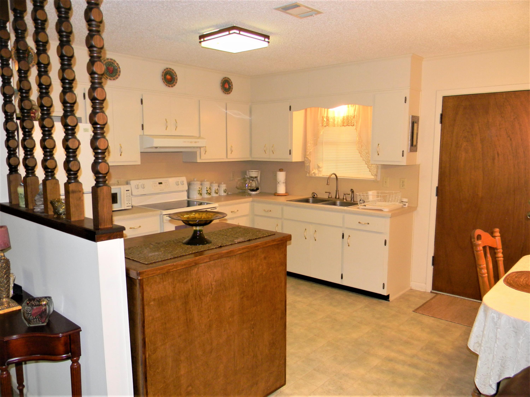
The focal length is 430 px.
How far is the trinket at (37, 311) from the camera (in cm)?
200.1
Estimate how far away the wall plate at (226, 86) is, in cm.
531.1
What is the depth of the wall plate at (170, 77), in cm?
464.4
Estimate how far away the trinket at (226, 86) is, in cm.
531.1
